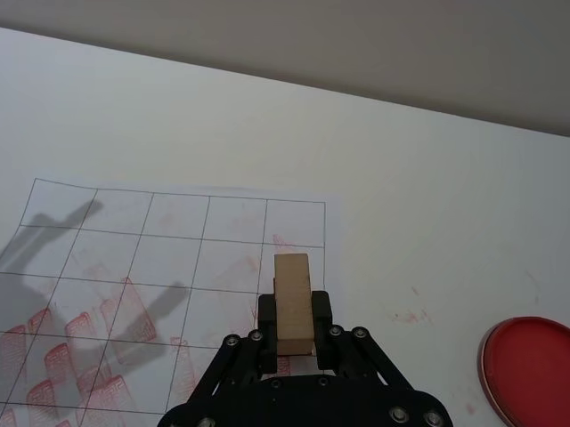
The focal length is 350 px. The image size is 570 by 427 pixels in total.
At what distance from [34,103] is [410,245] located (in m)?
0.305

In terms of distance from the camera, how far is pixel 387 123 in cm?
28.3

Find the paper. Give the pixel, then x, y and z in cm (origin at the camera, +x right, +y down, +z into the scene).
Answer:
(134, 257), at (-9.7, 2.8, 22.6)

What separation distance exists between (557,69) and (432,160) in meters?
0.109

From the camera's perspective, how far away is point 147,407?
0.186 metres

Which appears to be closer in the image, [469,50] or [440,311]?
[440,311]

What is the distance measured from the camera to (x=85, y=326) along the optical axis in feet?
0.676

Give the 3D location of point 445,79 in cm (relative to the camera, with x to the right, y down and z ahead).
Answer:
(13.1, -10.8, 28.1)

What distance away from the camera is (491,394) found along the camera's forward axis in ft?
0.622

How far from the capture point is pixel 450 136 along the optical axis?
10.88 inches

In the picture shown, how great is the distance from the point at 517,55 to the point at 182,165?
25.6 centimetres

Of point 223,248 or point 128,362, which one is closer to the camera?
point 128,362

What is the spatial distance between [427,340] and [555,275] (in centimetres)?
10.2

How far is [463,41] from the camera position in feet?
0.829

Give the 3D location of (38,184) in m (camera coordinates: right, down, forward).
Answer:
(-0.173, -0.021, 0.245)

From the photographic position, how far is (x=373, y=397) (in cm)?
10.4

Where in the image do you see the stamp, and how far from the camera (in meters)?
[293,298], 0.170 meters

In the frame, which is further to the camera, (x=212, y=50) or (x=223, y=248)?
(x=212, y=50)

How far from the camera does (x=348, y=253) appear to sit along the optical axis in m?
0.233
